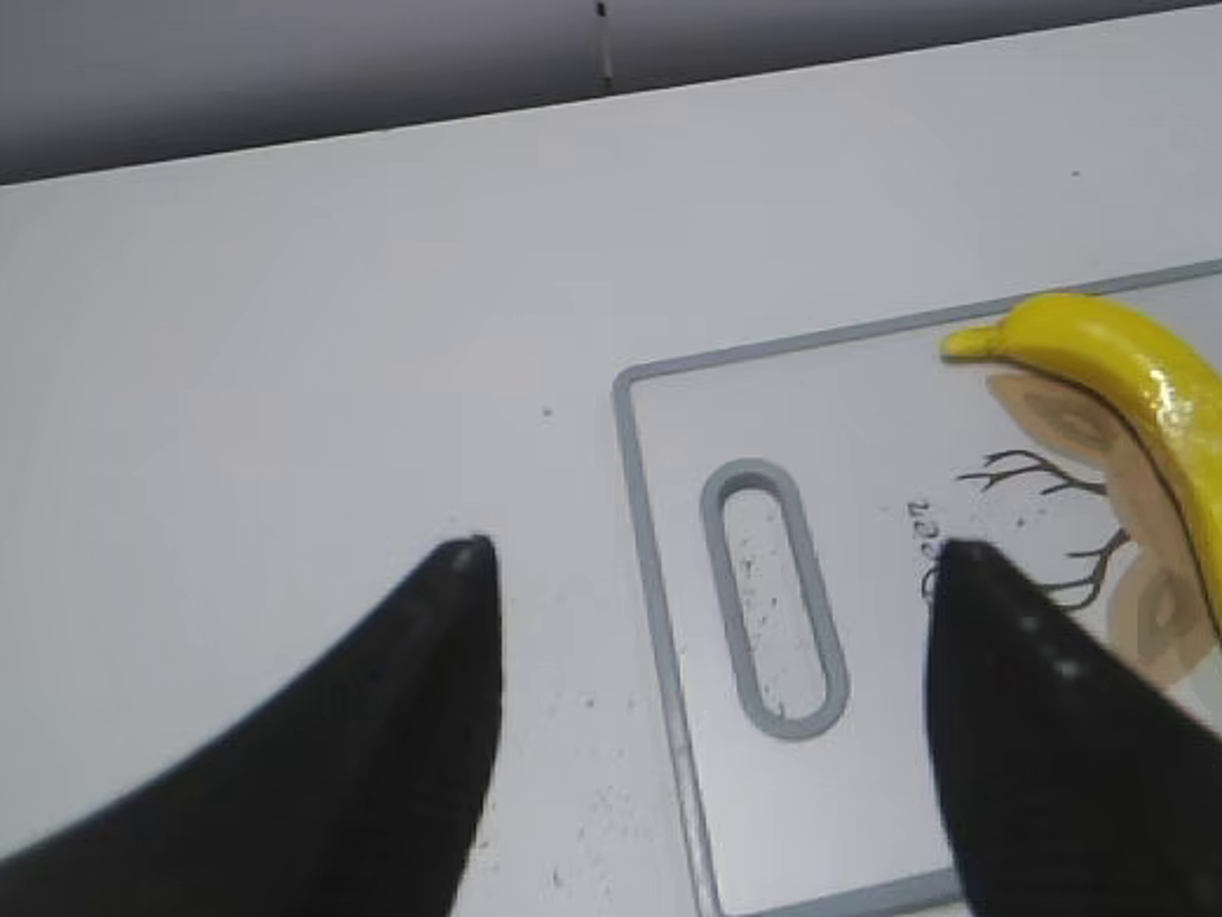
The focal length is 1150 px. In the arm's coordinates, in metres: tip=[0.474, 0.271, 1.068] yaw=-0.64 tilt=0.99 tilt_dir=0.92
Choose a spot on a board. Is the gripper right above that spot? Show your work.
Board: pixel (876, 498)
Spot straight below the gripper: below the image
Gap right in the image: about 0.073 m
Gap up in the image: about 0.169 m
Image right, in the arm's axes = (cos(yaw), sin(yaw)) = (cos(-0.64), sin(-0.64)) = (0.802, -0.597)
Image up, in the arm's axes = (-sin(yaw), cos(yaw)) = (0.597, 0.802)
Move = gap right * image right + gap up * image up = 0.073 * (0.802, -0.597) + 0.169 * (0.597, 0.802) = (0.159, 0.092) m
Goal = tip + move = (0.474, 0.271) + (0.159, 0.092) = (0.633, 0.363) m
Distance to move = sqrt(0.159^2 + 0.092^2) = 0.184 m
Lined up (within 0.02 m)? 0.184 >= 0.02, so no
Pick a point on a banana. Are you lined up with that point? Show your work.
Banana: pixel (1192, 472)
Spot straight below the gripper: below the image
Gap right in the image: about 0.185 m
Gap up in the image: about 0.164 m
Image right, in the arm's axes = (cos(yaw), sin(yaw)) = (cos(-0.64), sin(-0.64)) = (0.802, -0.597)
Image up, in the arm's axes = (-sin(yaw), cos(yaw)) = (0.597, 0.802)
Move = gap right * image right + gap up * image up = 0.185 * (0.802, -0.597) + 0.164 * (0.597, 0.802) = (0.246, 0.021) m
Goal = tip + move = (0.474, 0.271) + (0.246, 0.021) = (0.720, 0.292) m
Distance to move = sqrt(0.246^2 + 0.021^2) = 0.247 m
Lined up (within 0.02 m)? 0.247 >= 0.02, so no
